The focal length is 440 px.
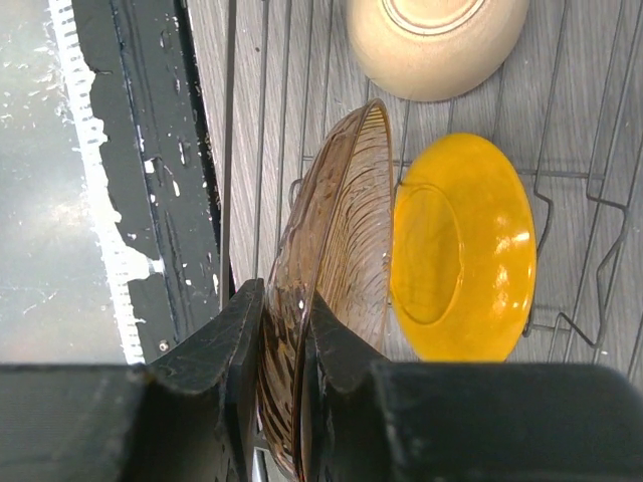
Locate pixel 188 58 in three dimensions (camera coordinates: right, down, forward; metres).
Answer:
(-0.117, -0.159, 0.371)

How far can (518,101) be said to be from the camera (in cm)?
32.0

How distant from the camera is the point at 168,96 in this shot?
0.377 metres

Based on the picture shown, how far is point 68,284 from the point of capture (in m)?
0.437

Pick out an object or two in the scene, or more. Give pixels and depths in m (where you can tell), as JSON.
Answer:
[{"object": "yellow plate", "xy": [462, 252], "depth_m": 0.235}, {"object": "amber ribbed plate", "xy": [347, 211]}]

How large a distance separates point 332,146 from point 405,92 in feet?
0.538

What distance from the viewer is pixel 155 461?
0.039 m

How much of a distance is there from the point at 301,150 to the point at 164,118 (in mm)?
133

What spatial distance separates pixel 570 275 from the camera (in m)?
0.334

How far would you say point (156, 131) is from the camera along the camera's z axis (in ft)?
1.265

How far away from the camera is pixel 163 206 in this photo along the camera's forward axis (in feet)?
1.305

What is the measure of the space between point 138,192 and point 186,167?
5.6 cm

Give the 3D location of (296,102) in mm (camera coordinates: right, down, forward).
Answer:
(-21, -113, 354)

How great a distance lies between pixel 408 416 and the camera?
3.2 centimetres

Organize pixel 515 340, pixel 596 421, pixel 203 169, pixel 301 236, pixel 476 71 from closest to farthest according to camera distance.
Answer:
pixel 596 421, pixel 301 236, pixel 515 340, pixel 476 71, pixel 203 169

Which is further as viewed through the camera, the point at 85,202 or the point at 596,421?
the point at 85,202

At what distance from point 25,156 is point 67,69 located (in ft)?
0.335

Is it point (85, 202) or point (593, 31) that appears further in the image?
point (85, 202)
